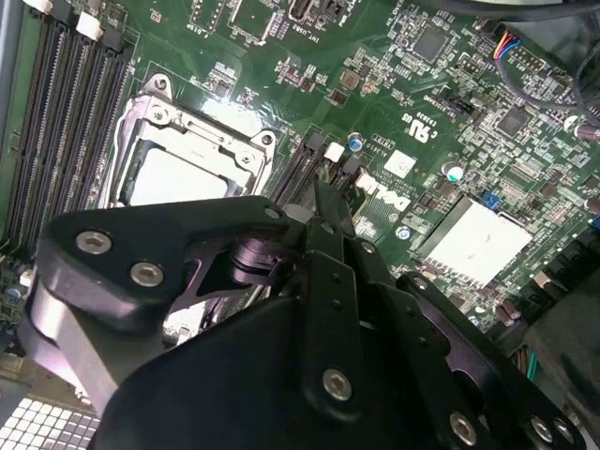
Q1. I need the actual distance from the spot at (578, 89) to the spot at (560, 187), not the on-screen one. Use inches. Answer in JSON.
A1. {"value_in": 2.1}

Q2. Could you check which is nearer to the camera, the spot at (578, 89) or the spot at (560, 187)? Answer in JSON.
A2. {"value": "spot at (578, 89)"}

Q3. From the camera's point of view, is the spot at (452, 106) more than 12 in away? Answer in JSON.
A3. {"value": false}

